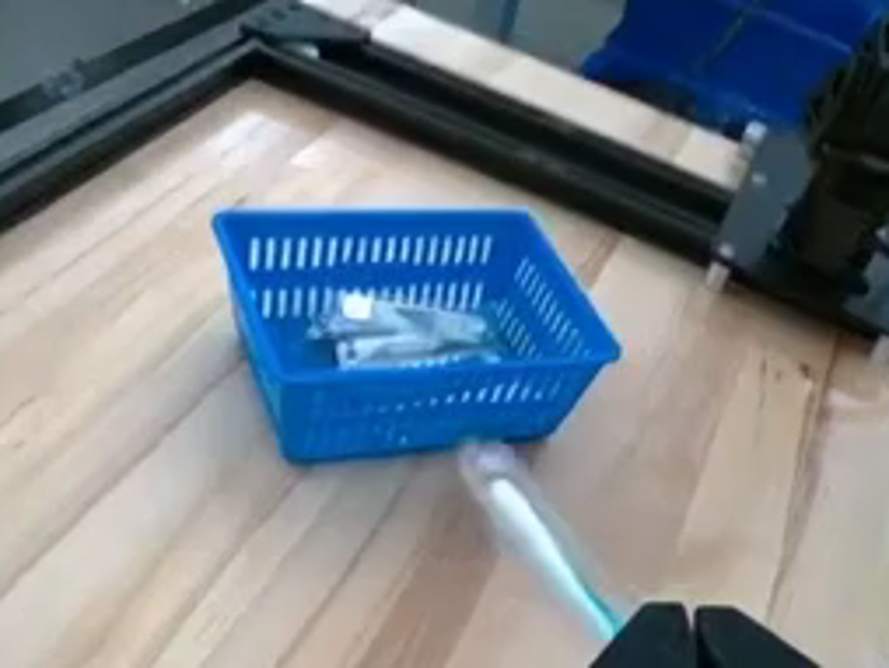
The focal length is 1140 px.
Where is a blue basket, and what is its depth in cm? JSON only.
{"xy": [463, 260], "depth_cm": 55.1}
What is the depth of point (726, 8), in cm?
241.1
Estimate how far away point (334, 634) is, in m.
0.41
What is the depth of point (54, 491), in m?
0.42
